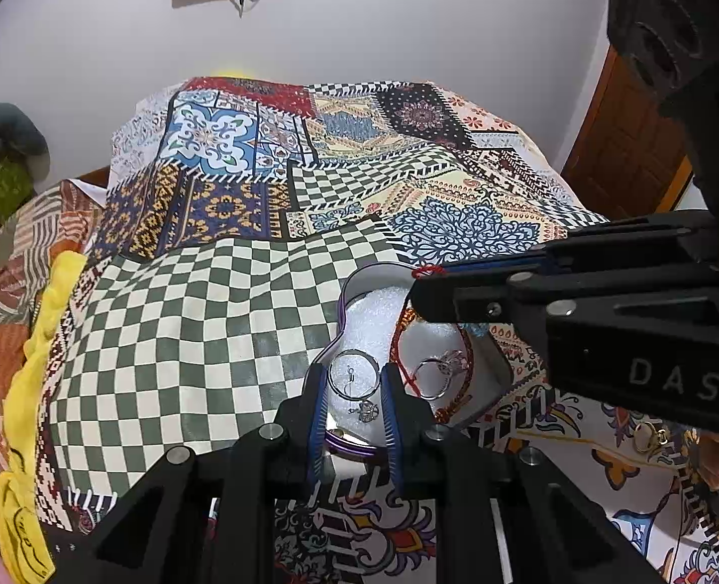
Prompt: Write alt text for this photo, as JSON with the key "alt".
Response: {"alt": "Black gripper jaws near an open box of jewelry on a colorful patchwork-print cloth"}

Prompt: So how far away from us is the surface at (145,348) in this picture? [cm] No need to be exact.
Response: 14cm or so.

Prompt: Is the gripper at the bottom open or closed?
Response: The gripper is open, with a gap between its two jaws.

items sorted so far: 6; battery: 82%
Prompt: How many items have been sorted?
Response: 6 items

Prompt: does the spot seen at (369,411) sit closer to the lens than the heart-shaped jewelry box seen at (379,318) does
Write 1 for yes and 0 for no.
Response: 1

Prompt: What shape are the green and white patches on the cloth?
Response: They are squares in a checkered pattern.

